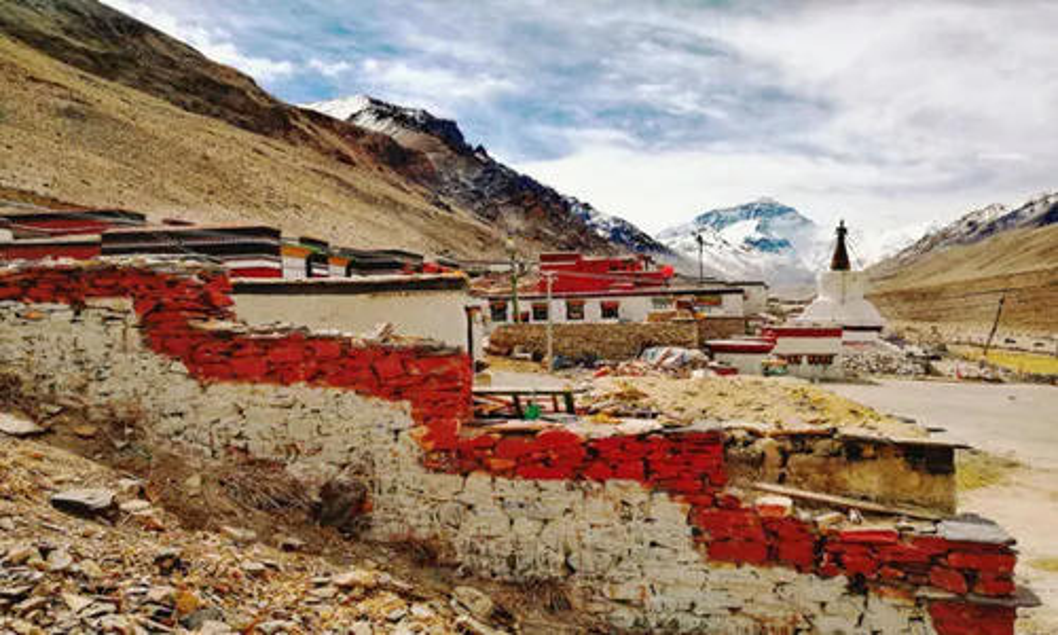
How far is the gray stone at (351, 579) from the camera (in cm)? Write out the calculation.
Opposite edges: (331, 578), (378, 579)
Physical size ≈ 35.4 cm
Size in pixels = √((378 − 331)² + (579 − 578)²) = 47 px
Focal length ≈ 640 px
Distance = focal length × physical size ÷ size in pixels = 640 × 35.4 ÷ 47 = 482.0 cm
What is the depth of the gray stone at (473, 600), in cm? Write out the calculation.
Opposite edges: (453, 590), (494, 613)
Physical size ≈ 38.6 cm
Size in pixels = √((494 − 453)² + (613 − 590)²) = 47 px
Distance = focal length × physical size ÷ size in pixels = 640 × 38.6 ÷ 47 = 525.6 cm
